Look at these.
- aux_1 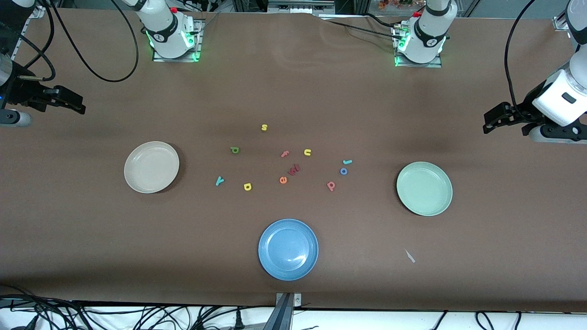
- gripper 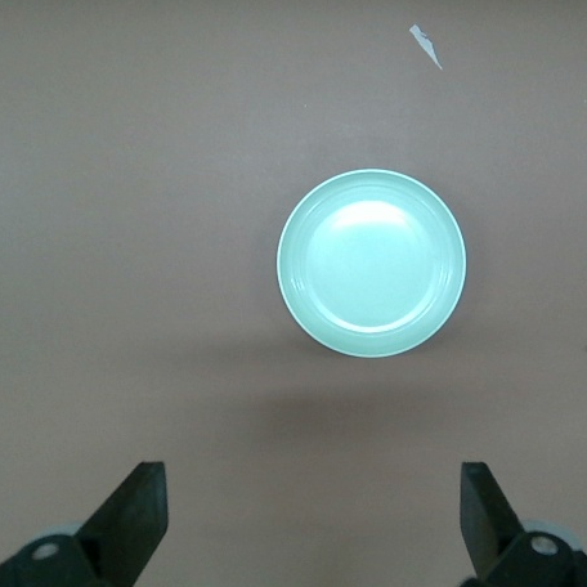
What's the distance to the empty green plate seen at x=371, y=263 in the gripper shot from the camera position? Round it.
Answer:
Maybe 54 centimeters.
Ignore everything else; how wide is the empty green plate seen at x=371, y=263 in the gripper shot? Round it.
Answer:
20 centimeters or so.
